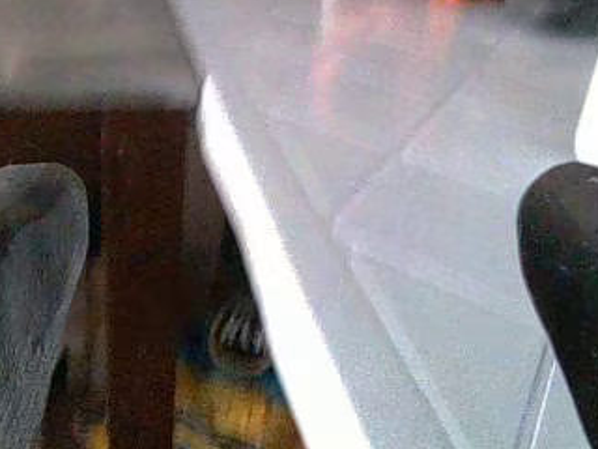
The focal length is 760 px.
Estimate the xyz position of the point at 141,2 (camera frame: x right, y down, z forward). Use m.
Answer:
(-0.143, -0.200, 0.656)

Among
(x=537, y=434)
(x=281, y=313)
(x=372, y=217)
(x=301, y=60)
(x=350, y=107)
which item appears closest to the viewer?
(x=537, y=434)

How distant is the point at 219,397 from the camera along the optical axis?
3.066 feet

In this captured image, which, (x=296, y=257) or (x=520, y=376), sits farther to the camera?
(x=296, y=257)

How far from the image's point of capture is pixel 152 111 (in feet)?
1.710

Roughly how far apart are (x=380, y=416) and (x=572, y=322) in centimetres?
16.5

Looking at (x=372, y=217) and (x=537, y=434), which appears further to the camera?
(x=372, y=217)

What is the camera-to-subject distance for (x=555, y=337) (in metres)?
0.097

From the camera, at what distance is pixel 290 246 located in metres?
0.333

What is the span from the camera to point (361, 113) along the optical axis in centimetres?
48.2

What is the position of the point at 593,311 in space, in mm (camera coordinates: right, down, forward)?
(32, 9, 85)

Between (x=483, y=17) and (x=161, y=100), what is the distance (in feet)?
1.232

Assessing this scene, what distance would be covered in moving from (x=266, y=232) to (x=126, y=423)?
42.0 cm

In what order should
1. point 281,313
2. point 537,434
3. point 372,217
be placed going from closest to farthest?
point 537,434
point 281,313
point 372,217

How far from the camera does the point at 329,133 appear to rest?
0.446 m

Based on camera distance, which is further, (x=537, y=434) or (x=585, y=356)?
(x=537, y=434)

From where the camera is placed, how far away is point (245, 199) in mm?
391

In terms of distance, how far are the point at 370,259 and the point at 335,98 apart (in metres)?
0.200

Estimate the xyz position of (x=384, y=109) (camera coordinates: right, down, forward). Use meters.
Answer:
(0.054, -0.076, 0.490)

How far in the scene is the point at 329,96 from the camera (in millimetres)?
501

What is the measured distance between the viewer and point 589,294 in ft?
0.280

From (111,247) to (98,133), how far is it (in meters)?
0.105

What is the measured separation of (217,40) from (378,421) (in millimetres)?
415
